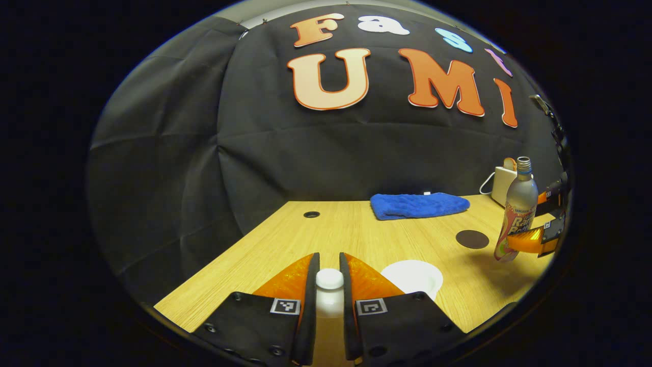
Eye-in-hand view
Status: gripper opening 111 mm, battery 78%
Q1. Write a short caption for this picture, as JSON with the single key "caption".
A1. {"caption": "Orange-fingered grippers at a wooden table in front of a black backdrop with colourful letters"}

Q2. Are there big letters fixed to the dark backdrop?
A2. Yes, there are.

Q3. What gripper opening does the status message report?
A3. 111 mm

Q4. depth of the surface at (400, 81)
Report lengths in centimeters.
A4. 43.2

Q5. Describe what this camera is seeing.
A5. A fisheye view shows a light wooden table in front of a black fabric backdrop with colourful letters on it. A folded blue cloth and a round white object are on the table, and a gripper with orange fingers is at the bottom, with something with a white cap between them. On the right, another orange-fingered gripper is at a bottle.

